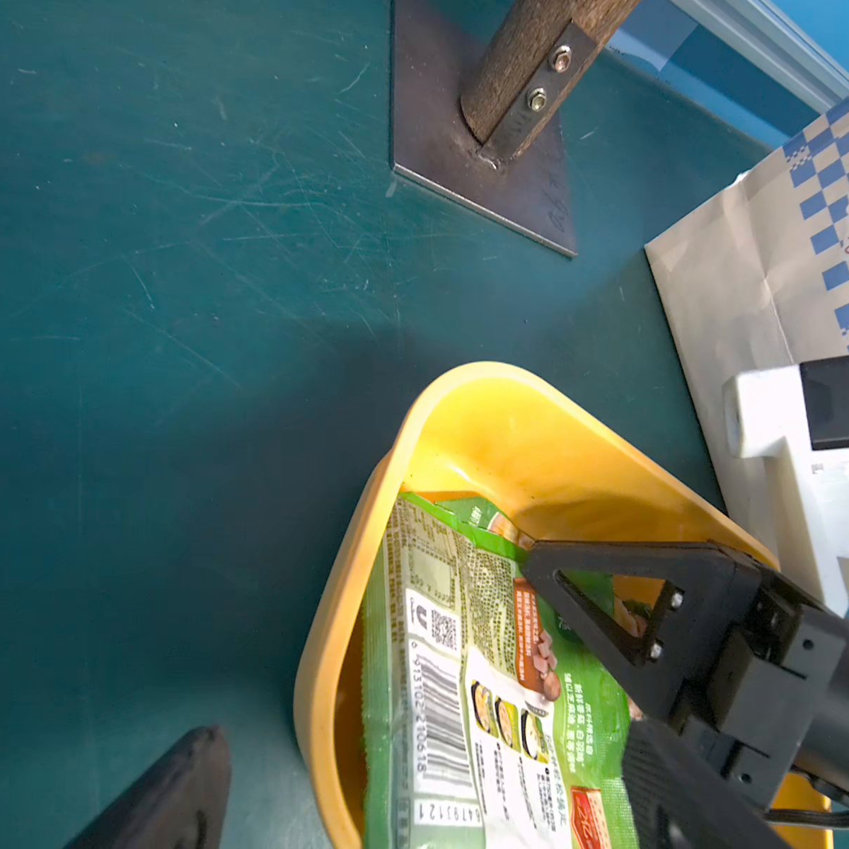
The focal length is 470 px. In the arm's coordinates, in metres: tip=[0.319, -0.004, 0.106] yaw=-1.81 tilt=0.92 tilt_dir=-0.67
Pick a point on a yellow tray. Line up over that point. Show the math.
Yellow tray: at (498, 437)
Going straight down, the gripper lands at: (307, 684)
Error right in the picture ≈ 0.058 m
Error up in the picture ≈ 0.086 m
Picture right, in the arm's axes = (cos(yaw), sin(yaw)) = (cos(-1.81), sin(-1.81)) = (-0.237, -0.972)
Picture up, in the arm's axes = (-sin(yaw), cos(yaw)) = (0.972, -0.237)
Move = error right × picture right + error up × picture up = 0.058 × (-0.237, -0.972) + 0.086 × (0.972, -0.237) = (0.070, -0.077) m
Goal = tip + move = (0.319, -0.004) + (0.070, -0.077) = (0.389, -0.081) m
Length of the move = √(0.070² + (-0.077)²) = 0.104 m
Lined up to begin with (within 0.02 m)? 0.104 ≥ 0.02, so no
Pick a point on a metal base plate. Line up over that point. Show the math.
Metal base plate: at (521, 196)
Going straight down, the gripper lands at: (307, 684)
Error right in the picture ≈ 0.110 m
Error up in the picture ≈ 0.259 m
Picture right, in the arm's axes = (cos(yaw), sin(yaw)) = (cos(-1.81), sin(-1.81)) = (-0.237, -0.972)
Picture up, in the arm's axes = (-sin(yaw), cos(yaw)) = (0.972, -0.237)
Move = error right × picture right + error up × picture up = 0.110 × (-0.237, -0.972) + 0.259 × (0.972, -0.237) = (0.226, -0.168) m
Goal = tip + move = (0.319, -0.004) + (0.226, -0.168) = (0.545, -0.172) m
Length of the move = √(0.226² + (-0.168)²) = 0.282 m
Lined up to begin with (within 0.02 m)? 0.282 ≥ 0.02, so no
